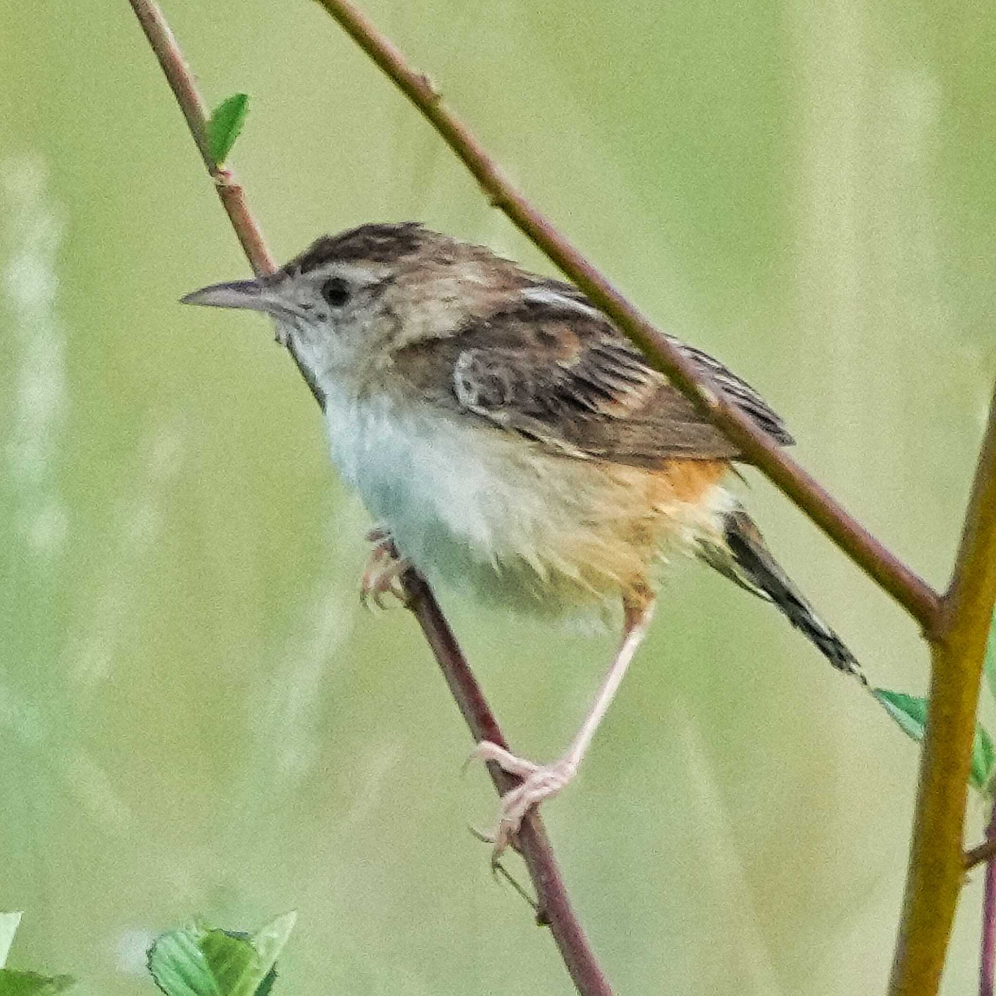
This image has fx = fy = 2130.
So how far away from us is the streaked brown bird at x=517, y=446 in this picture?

271 millimeters

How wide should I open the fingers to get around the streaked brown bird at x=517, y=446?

47 millimeters

